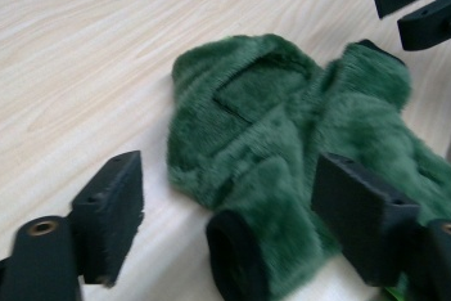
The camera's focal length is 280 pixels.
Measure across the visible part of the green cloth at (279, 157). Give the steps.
Actual span: about 12.9 cm
Edges: (187, 194), (399, 111)
Apparent span = sqrt((399 - 187)^2 + (194 - 111)^2) = 228 px
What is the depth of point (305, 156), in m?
0.151
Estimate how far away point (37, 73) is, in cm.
21.5
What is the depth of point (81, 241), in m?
0.068
